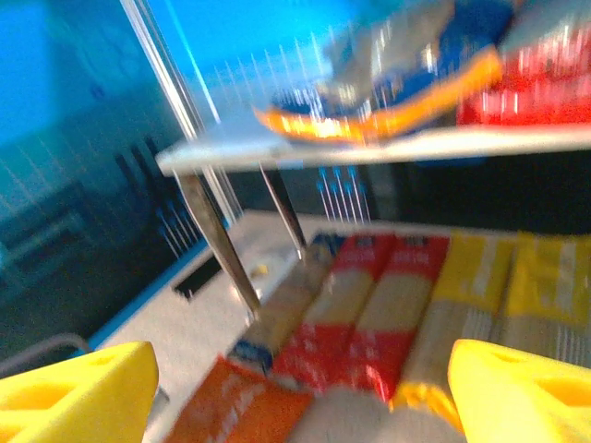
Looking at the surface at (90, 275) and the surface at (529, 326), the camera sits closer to the surface at (529, 326).
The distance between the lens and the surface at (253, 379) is 51.5 centimetres.
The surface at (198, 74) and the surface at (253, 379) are 67.4 centimetres apart.
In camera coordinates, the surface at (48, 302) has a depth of 70.3 centimetres.
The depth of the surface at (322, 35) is 62.5 centimetres.
